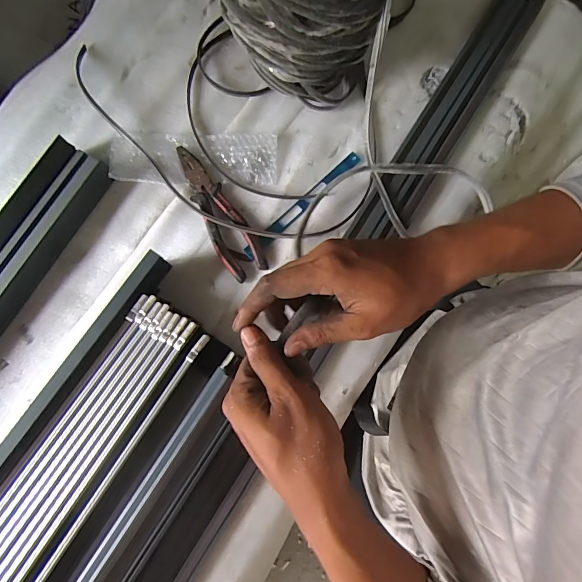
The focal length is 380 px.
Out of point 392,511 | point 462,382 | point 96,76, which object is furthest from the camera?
point 96,76

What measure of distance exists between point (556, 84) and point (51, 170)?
74.4cm

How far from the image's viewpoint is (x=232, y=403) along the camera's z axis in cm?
29.4

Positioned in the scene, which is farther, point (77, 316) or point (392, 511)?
point (77, 316)

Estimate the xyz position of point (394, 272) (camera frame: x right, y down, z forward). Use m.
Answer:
(0.078, -0.014, 0.285)

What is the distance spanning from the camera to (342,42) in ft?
1.463

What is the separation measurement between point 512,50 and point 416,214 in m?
0.305

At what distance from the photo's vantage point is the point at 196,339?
0.448m

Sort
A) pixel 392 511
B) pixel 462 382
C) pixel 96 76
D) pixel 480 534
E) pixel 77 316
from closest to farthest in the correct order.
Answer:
pixel 480 534
pixel 462 382
pixel 392 511
pixel 77 316
pixel 96 76

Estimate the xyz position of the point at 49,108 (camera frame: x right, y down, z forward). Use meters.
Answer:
(-0.352, -0.266, 0.556)

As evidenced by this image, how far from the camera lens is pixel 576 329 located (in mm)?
268

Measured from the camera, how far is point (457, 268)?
0.295 metres

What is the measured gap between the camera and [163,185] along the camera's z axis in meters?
0.535

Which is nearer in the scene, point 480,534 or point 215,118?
point 480,534

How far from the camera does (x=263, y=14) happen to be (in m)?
0.427

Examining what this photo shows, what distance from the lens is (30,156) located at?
1.771 feet

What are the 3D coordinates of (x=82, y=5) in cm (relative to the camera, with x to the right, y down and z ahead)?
(-82.0, -111.9, 149.6)

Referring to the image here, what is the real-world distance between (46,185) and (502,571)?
0.640 meters

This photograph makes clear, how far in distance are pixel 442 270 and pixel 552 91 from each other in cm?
48.2

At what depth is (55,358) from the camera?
1.633 ft

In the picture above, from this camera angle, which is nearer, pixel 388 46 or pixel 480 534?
pixel 480 534

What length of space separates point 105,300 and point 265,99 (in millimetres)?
361

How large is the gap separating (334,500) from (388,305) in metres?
0.143
